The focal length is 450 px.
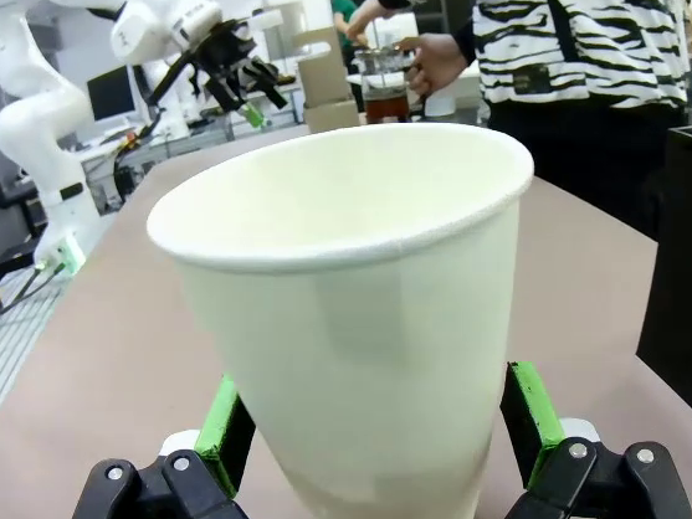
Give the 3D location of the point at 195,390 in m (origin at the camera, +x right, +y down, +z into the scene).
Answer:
(-0.103, 0.089, 0.289)

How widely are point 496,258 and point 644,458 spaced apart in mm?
59

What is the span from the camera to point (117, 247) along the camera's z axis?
567 mm

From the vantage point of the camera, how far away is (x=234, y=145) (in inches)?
40.89

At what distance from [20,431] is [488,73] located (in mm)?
682

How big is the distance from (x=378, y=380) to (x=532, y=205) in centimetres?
43.2

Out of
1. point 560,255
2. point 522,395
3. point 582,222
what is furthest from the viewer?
point 582,222

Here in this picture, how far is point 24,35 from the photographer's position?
26.29 inches

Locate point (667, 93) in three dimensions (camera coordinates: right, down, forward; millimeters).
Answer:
(407, -212, 442)

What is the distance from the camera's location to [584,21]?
1.450 feet

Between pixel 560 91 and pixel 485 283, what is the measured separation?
1.766 feet

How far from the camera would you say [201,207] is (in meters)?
0.11

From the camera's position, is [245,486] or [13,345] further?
[13,345]

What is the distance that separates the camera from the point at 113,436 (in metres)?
0.26

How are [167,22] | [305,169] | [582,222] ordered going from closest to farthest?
[305,169] < [582,222] < [167,22]

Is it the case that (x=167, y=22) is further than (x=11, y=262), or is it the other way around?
(x=11, y=262)

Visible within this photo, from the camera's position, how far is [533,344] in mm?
270

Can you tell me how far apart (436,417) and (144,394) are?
0.884 ft

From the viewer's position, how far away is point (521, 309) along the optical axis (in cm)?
30.6

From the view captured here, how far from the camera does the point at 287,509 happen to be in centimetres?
19.6

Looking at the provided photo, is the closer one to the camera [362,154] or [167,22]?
[362,154]

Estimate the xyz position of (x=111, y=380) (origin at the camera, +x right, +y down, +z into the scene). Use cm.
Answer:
(-18.2, 9.3, 30.9)
